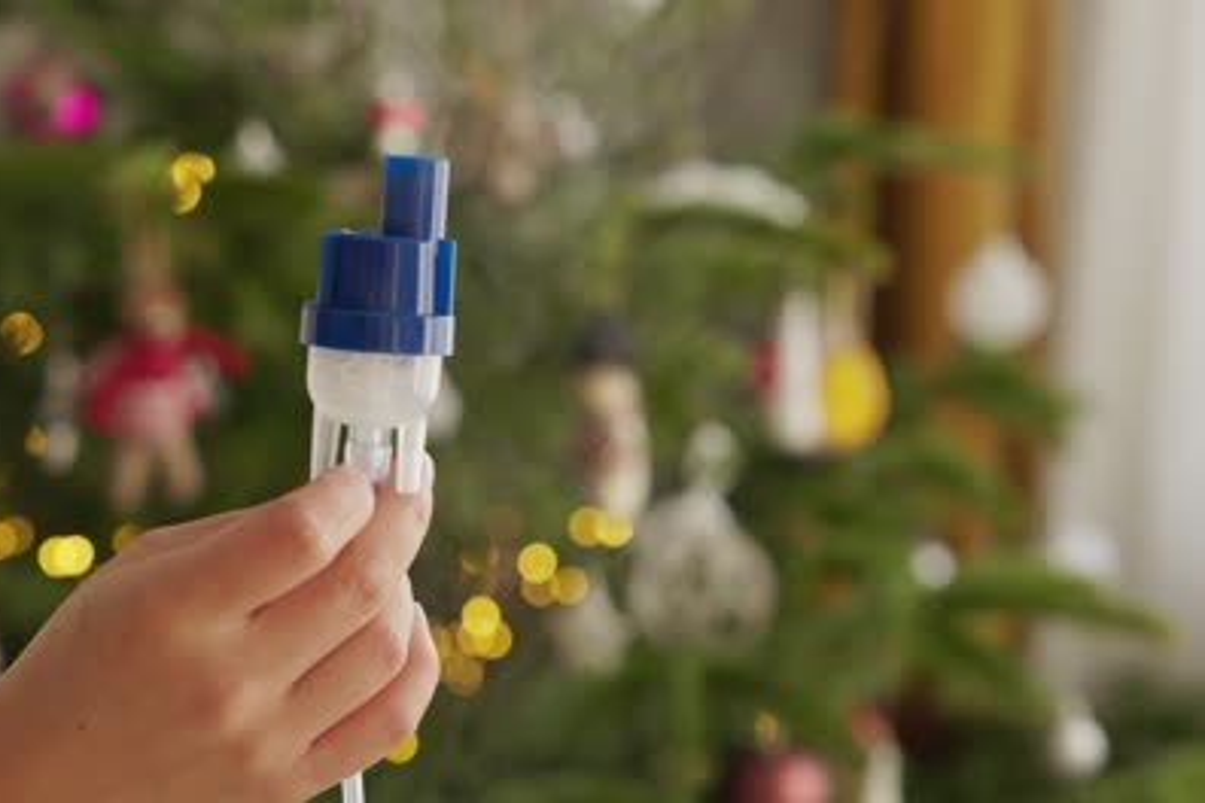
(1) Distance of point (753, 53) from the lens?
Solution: approx. 217.2cm
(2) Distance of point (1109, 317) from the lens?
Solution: approx. 204.4cm
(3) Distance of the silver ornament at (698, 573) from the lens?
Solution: approx. 159.9cm
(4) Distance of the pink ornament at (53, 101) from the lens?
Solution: approx. 166.8cm
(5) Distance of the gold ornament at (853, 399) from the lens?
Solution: approx. 174.5cm
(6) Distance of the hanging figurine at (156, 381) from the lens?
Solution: approx. 146.6cm
